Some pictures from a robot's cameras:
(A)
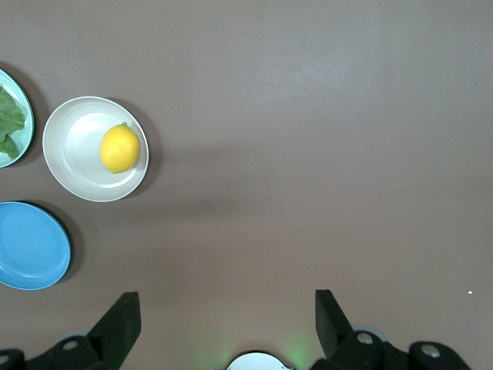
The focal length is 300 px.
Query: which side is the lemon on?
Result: Left.
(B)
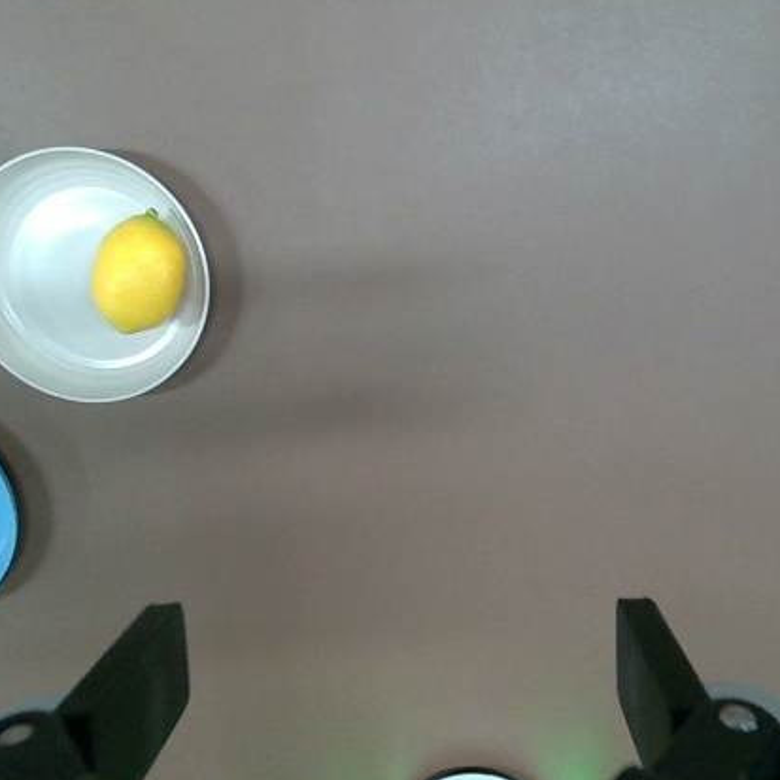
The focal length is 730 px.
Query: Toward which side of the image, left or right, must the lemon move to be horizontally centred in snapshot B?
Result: Right.
